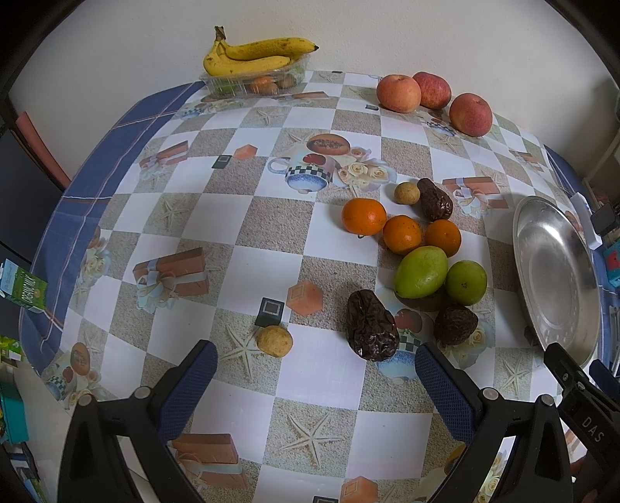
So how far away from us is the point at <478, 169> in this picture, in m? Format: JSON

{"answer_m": 0.244}

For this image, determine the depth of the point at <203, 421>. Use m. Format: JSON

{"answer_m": 0.155}

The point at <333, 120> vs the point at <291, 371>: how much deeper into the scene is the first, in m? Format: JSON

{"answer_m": 0.104}

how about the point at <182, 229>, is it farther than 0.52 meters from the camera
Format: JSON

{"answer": false}

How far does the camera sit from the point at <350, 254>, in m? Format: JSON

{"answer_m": 0.209}

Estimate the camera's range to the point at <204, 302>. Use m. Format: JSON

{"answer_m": 0.195}

